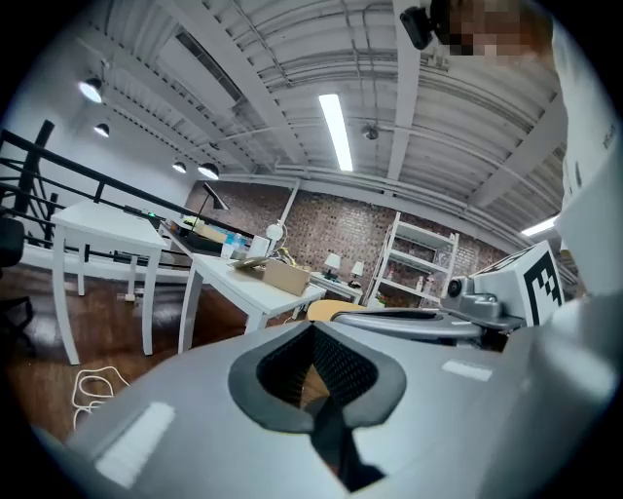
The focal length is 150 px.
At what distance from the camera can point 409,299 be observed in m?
2.11

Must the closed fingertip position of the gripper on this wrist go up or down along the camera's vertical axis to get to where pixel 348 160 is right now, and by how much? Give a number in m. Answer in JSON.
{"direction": "up", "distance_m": 1.255}

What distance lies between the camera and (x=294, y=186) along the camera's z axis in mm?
3226

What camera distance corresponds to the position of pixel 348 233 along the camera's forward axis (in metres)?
2.71

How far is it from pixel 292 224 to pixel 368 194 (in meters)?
1.69

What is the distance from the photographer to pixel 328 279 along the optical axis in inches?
78.44

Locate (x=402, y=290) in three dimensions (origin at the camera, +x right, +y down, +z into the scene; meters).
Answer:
(1.577, 0.695, 2.182)

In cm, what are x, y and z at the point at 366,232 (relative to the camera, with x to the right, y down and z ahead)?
(106.3, -32.2, 259.7)

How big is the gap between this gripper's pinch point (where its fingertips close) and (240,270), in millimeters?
790

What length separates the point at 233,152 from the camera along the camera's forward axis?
299.1cm

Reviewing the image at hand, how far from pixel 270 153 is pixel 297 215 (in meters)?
1.54

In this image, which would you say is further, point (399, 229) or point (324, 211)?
point (324, 211)

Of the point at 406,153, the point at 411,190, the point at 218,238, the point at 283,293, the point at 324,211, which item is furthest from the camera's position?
the point at 324,211

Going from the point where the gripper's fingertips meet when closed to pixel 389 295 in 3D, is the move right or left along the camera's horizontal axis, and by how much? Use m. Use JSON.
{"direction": "right", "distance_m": 1.361}

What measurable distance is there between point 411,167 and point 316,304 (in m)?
2.66

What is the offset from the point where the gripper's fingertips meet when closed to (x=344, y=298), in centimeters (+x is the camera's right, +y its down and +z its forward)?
(62.3, 82.8, 241.4)

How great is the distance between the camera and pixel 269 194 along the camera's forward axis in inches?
138.00

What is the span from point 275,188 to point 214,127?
6.748 feet

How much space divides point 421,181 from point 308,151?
7.485ft

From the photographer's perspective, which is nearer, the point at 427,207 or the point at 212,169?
the point at 427,207

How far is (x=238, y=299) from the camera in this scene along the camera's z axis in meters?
0.53

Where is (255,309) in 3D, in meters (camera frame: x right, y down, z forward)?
(-0.192, 0.215, 0.489)

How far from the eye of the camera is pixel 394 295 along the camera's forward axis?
7.265 feet

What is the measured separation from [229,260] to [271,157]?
2917 mm

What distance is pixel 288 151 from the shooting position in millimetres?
2419

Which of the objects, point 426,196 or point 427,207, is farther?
point 427,207

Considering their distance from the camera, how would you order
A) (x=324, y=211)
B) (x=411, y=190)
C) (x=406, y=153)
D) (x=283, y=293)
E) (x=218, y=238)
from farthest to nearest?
(x=324, y=211)
(x=411, y=190)
(x=406, y=153)
(x=218, y=238)
(x=283, y=293)
